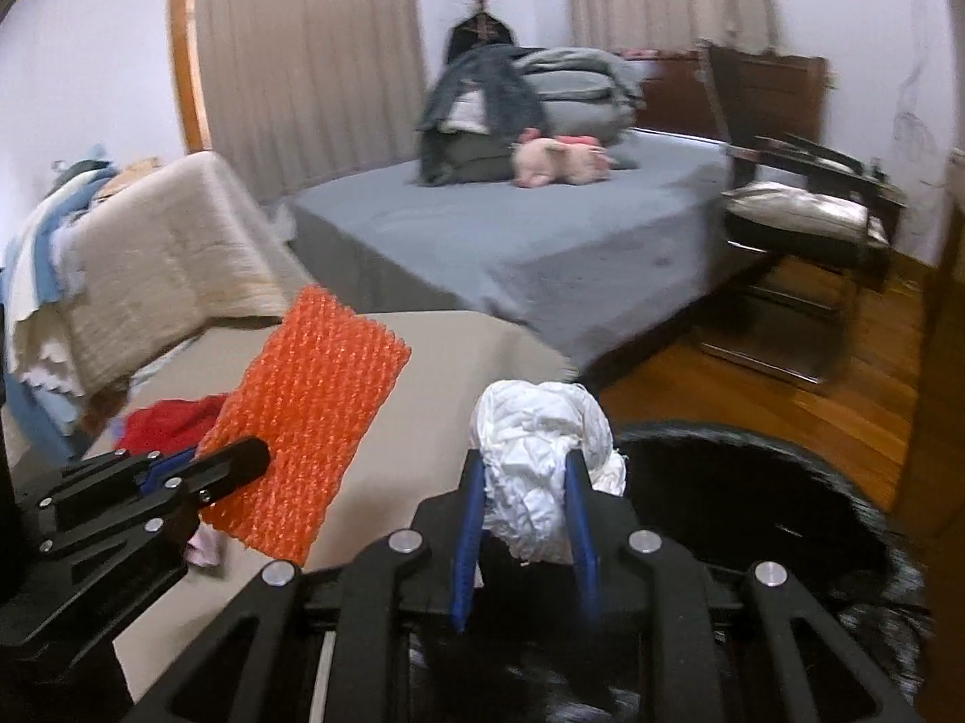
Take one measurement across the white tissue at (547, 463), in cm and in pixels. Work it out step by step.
True size: about 5.4 cm
Edges: (547, 383), (547, 561)
Apparent size = 561 - 383 = 178 px
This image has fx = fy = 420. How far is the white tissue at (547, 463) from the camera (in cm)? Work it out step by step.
Distance = focal length * true size / apparent size = 420 * 5.4 / 178 = 12.7 cm
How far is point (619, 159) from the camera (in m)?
1.297
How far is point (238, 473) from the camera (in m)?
0.133
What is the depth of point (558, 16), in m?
2.285
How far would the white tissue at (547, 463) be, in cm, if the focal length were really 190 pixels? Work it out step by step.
Distance = focal length * true size / apparent size = 190 * 5.4 / 178 = 5.8 cm
